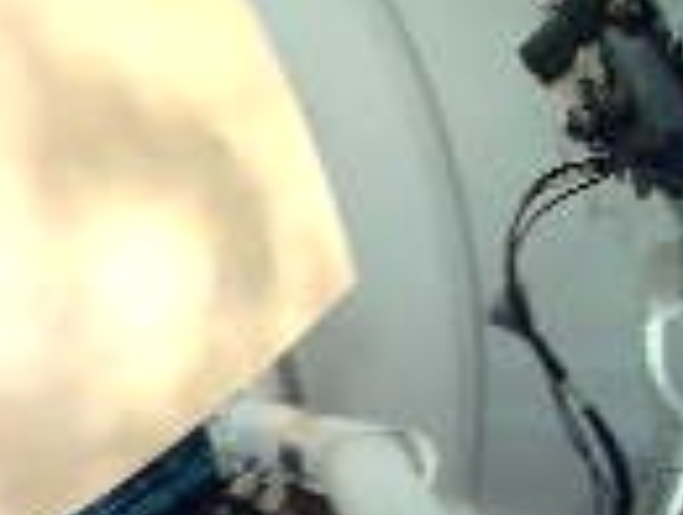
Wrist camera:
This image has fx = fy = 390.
The estimated depth of the surface at (107, 423) from the camera is 15.0 inches.
The estimated depth of the surface at (28, 444) from the camera is 11.6 inches.
The estimated depth of the surface at (102, 433) from the camera is 14.8 inches.
